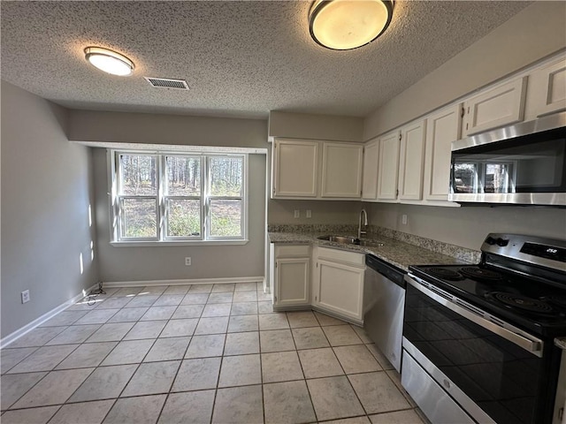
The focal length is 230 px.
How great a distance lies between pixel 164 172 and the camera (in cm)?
363

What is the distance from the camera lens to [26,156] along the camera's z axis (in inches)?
93.3

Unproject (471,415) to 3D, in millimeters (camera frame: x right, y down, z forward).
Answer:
(970, 1048, 1175)

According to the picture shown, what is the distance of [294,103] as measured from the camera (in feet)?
8.64

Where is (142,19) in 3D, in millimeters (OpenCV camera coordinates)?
(-842, -1155, 1373)

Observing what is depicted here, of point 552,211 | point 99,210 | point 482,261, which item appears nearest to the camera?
point 552,211

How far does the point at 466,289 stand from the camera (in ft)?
4.14

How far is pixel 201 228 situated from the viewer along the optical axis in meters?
3.76

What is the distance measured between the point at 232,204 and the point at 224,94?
181 centimetres

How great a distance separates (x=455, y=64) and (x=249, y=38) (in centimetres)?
150

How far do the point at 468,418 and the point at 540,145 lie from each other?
56.7 inches

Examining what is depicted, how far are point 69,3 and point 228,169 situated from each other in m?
2.58

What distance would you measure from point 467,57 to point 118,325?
3.97 m

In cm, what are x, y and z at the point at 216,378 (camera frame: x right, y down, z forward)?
(-52, 131, 180)

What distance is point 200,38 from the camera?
5.02 ft

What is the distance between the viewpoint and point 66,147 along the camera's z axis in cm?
291

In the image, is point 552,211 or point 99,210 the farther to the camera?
point 99,210

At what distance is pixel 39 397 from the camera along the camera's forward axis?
1605 mm

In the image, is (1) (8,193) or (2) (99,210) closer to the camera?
(1) (8,193)

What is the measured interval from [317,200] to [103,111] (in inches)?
121

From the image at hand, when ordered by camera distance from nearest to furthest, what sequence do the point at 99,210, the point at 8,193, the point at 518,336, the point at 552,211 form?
the point at 518,336 → the point at 552,211 → the point at 8,193 → the point at 99,210

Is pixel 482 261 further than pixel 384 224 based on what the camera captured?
No

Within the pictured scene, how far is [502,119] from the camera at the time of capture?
1.36 metres
